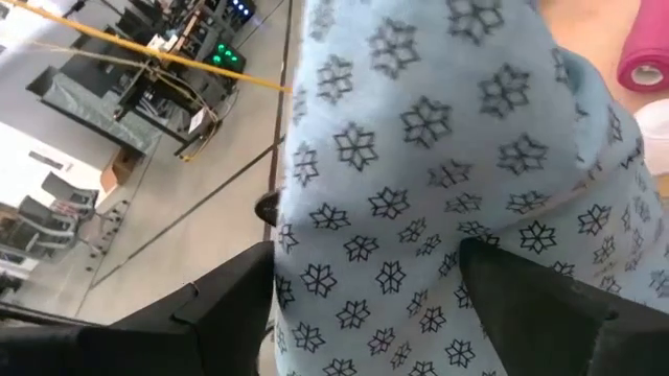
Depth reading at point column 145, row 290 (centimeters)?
300.7 centimetres
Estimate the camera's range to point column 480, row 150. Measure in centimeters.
8.7 centimetres
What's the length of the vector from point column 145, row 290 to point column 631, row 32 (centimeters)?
351.4 centimetres
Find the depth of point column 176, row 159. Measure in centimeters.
444.9 centimetres
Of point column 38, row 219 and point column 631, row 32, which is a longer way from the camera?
Point column 38, row 219
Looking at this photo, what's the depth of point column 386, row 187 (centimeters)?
8.9 centimetres
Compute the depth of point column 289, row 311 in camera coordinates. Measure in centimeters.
10.1 centimetres
